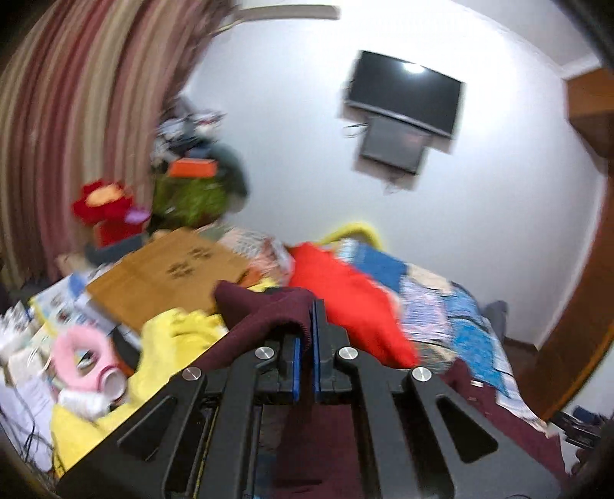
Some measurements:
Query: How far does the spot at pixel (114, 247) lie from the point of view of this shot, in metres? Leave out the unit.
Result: 0.698
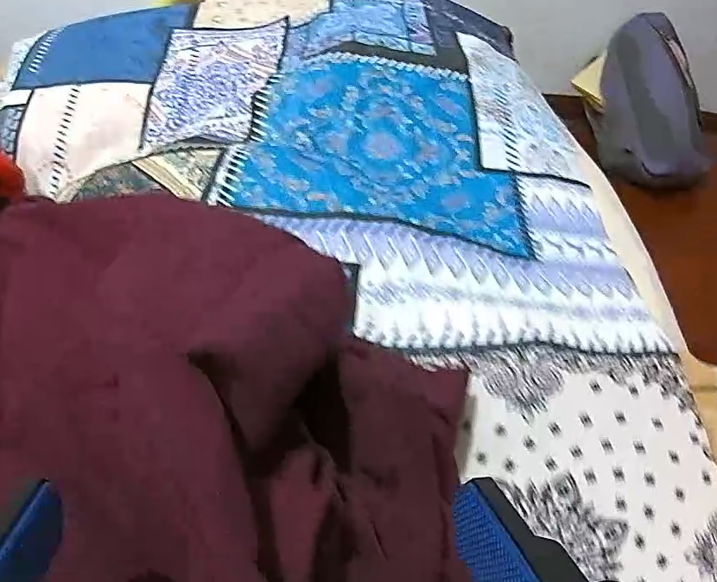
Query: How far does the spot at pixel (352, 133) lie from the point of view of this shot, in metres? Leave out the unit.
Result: 0.493
